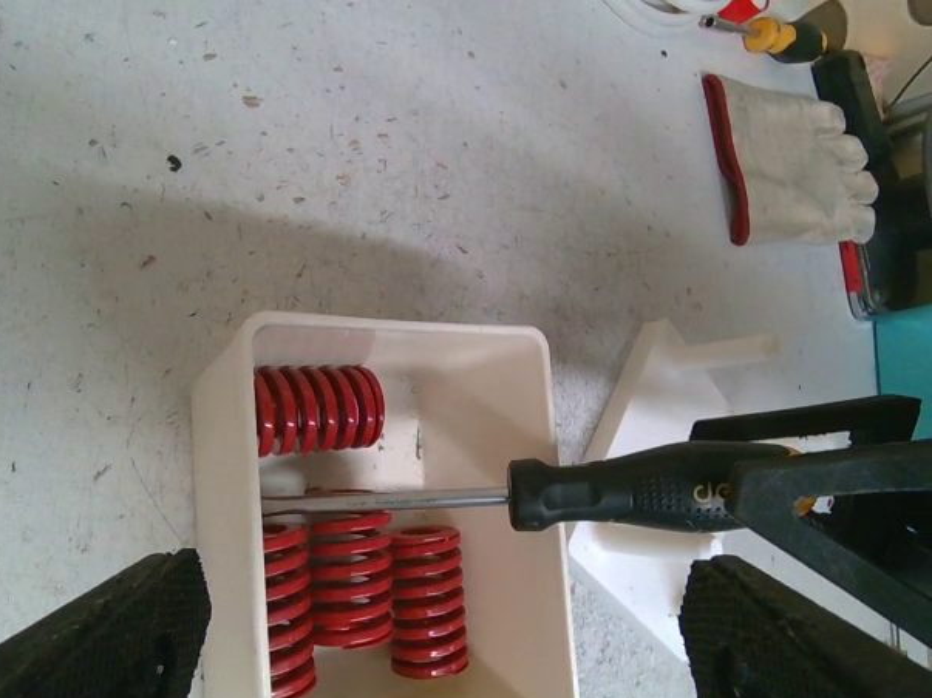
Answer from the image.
the large spring @ (325, 408) fingertip range (mm) ... 115
range to the screwdriver @ (670, 487) from gripper tips (mm) ... 99
